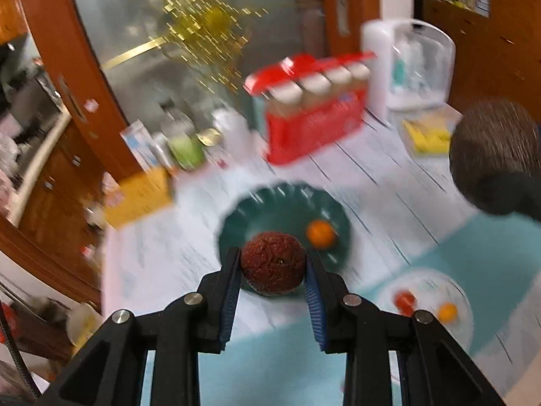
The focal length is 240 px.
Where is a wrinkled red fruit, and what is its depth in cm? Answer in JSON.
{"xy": [273, 257], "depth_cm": 10.4}
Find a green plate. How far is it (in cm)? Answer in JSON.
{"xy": [286, 207], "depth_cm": 48.1}
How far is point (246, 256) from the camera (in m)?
0.107
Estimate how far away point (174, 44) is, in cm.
47.4
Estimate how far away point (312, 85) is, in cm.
44.1
